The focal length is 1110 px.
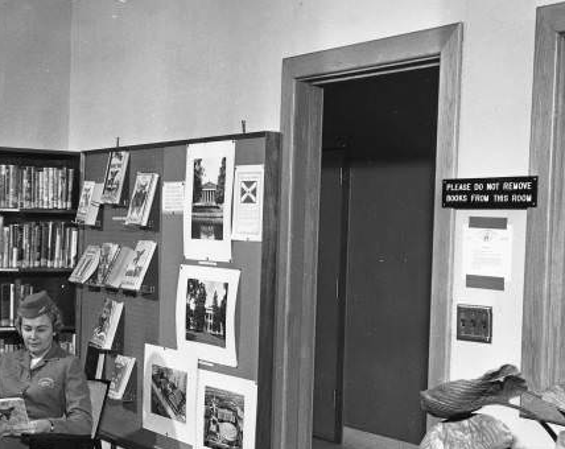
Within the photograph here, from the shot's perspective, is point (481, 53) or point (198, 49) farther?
point (198, 49)

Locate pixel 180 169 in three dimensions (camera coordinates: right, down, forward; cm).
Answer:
(-54, -29, 589)

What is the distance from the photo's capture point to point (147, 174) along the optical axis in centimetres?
620

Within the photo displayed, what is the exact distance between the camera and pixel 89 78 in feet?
23.3

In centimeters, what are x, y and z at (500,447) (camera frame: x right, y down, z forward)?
(60, 61, 310)

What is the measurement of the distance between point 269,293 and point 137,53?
2.05 m

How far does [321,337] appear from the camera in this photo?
30.3 ft

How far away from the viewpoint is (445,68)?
14.3 feet

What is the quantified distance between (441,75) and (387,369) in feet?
15.5

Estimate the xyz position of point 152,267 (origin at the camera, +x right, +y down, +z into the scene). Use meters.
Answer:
(-0.72, 0.24, 6.10)

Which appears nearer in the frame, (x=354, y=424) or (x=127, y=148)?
(x=127, y=148)

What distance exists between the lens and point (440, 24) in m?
4.43

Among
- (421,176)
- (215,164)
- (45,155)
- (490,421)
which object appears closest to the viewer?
(490,421)

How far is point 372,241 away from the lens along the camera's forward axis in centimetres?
901

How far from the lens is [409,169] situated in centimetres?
866

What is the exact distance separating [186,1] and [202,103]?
61 centimetres

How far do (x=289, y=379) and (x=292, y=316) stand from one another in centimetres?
30

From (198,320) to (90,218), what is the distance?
4.68ft

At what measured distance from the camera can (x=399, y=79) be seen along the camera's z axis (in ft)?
29.3

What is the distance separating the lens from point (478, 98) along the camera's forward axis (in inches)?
167

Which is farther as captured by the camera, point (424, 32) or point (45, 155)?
point (45, 155)

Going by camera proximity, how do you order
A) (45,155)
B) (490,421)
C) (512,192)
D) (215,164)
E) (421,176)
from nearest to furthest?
(490,421) → (512,192) → (215,164) → (45,155) → (421,176)

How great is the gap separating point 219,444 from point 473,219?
1914 millimetres
